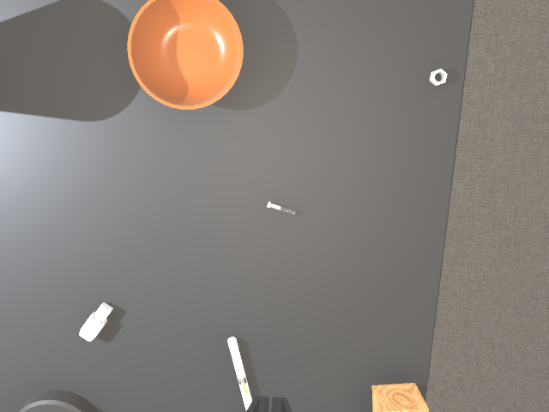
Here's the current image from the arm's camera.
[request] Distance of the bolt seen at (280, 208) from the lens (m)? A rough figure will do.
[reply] 0.44 meters
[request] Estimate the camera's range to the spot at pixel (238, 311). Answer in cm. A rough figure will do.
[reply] 46 centimeters
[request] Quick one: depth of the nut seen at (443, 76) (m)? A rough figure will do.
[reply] 0.41 meters
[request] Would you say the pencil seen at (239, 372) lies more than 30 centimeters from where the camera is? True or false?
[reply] True
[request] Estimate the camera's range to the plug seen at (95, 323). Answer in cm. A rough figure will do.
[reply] 45 centimeters
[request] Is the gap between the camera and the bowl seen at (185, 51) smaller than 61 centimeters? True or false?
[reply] True
